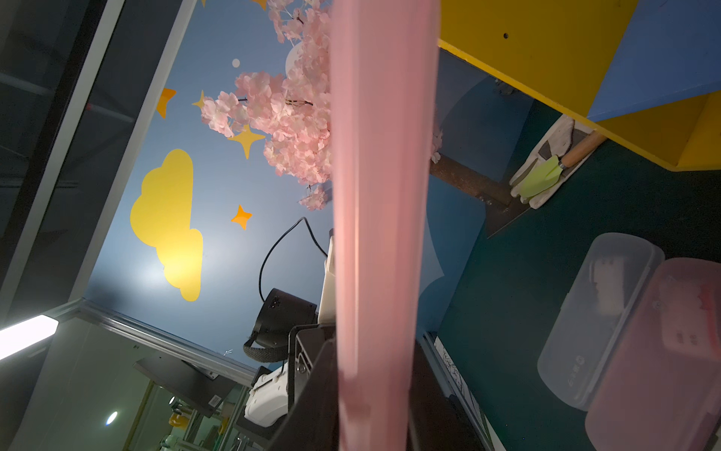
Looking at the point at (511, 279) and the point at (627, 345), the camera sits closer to the point at (627, 345).
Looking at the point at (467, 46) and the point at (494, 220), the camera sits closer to the point at (467, 46).
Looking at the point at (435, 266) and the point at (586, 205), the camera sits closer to the point at (586, 205).
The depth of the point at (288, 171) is 24.0 inches.
